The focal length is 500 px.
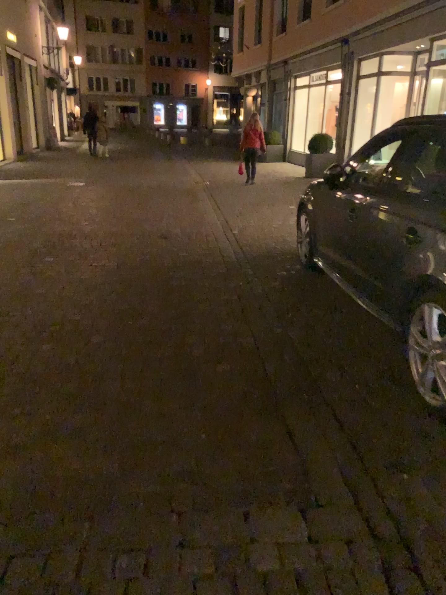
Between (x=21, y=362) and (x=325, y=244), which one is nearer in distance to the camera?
(x=21, y=362)

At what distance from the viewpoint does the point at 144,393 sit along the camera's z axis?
8.52ft

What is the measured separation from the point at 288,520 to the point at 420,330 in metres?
1.27

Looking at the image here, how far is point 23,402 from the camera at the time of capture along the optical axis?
2477 millimetres

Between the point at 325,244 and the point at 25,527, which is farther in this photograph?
the point at 325,244

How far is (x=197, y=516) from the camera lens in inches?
69.9

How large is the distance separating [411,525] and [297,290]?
103 inches

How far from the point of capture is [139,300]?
395 cm

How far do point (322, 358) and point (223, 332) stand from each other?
0.72 metres

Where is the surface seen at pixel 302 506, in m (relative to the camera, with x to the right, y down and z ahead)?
(0.30, 0.80, 1.85)

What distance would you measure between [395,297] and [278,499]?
4.56 feet

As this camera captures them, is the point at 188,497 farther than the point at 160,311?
No

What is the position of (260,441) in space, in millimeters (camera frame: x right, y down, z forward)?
(171, 676, 2227)

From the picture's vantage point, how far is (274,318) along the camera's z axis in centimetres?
366

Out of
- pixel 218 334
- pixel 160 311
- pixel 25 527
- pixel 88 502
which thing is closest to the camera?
pixel 25 527

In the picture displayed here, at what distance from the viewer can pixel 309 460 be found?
211 cm

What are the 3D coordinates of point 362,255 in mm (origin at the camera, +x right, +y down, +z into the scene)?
(917, -230, 3240)

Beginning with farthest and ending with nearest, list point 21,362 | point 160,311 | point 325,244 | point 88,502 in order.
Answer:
point 325,244 → point 160,311 → point 21,362 → point 88,502

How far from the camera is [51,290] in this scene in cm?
414

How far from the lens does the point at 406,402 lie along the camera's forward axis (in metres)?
2.56

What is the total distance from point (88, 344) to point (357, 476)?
184cm

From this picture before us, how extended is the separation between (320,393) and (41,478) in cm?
143

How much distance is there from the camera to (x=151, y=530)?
5.58 feet
